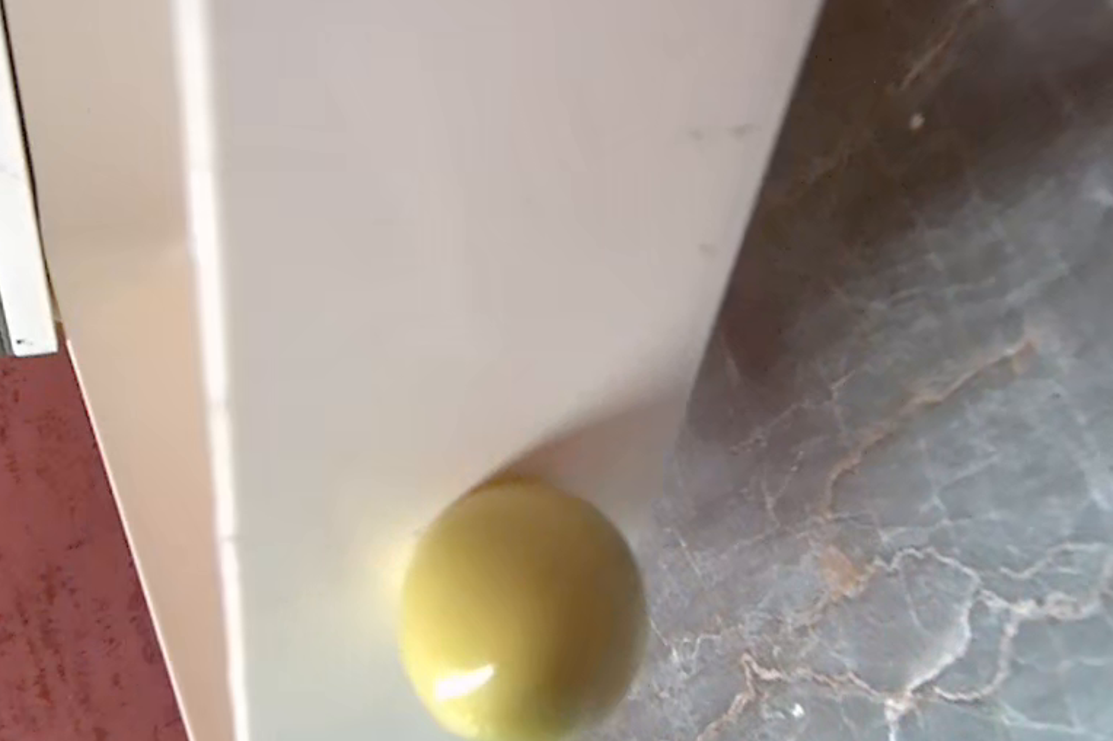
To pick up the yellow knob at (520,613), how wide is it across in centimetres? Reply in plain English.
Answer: A gripper closing on the yellow knob at (520,613) needs an opening of about 2.7 centimetres.
